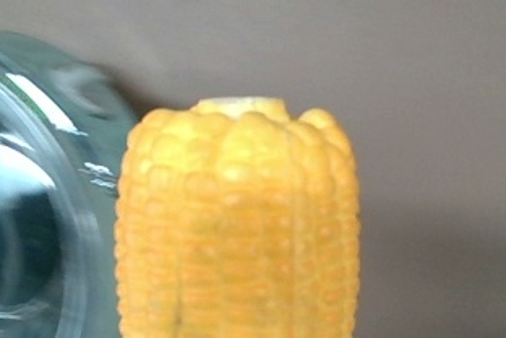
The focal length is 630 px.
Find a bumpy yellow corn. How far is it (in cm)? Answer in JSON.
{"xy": [237, 210], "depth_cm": 11.6}
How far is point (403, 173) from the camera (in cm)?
41.4
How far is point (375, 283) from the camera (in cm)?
42.5
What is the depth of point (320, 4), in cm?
40.7
